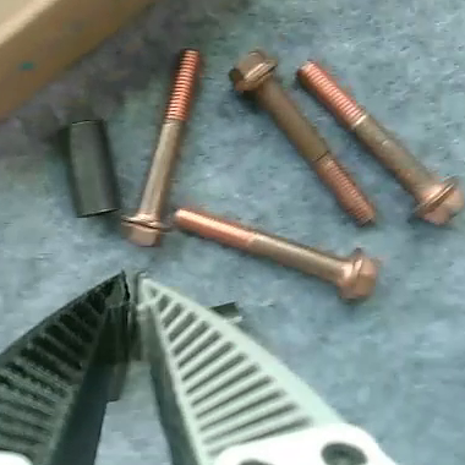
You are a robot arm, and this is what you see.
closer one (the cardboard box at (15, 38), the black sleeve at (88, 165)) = cardboard box
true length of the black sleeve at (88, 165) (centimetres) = 3.5
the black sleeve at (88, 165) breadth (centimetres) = 1.5
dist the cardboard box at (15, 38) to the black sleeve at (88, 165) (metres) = 0.052
